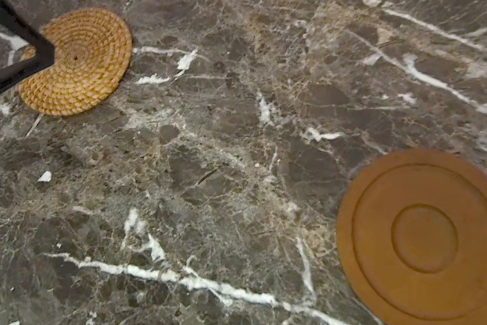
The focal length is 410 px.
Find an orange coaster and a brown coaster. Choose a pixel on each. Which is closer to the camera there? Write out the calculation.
Orange coaster: pixel (90, 64), depth ≈ 35.7 cm
Brown coaster: pixel (431, 244), depth ≈ 25.3 cm
Comparison: 25.3 < 35.7
Closer to the camera: brown coaster
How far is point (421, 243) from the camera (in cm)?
25.4
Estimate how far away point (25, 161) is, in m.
0.332
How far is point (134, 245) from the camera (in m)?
0.289
